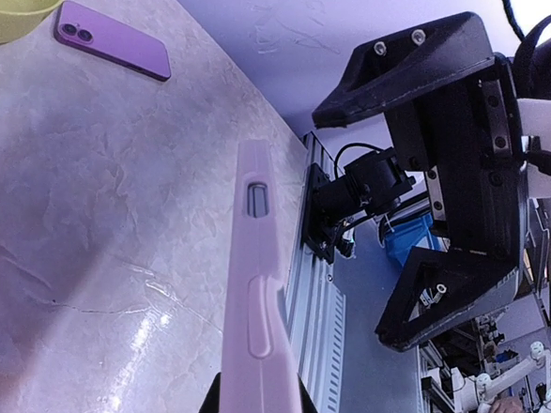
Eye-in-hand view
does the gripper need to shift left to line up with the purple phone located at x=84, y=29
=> Yes
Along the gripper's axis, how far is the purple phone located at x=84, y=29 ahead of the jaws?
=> About 264 millimeters
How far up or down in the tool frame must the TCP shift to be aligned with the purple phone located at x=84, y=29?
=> Up: 143 millimeters
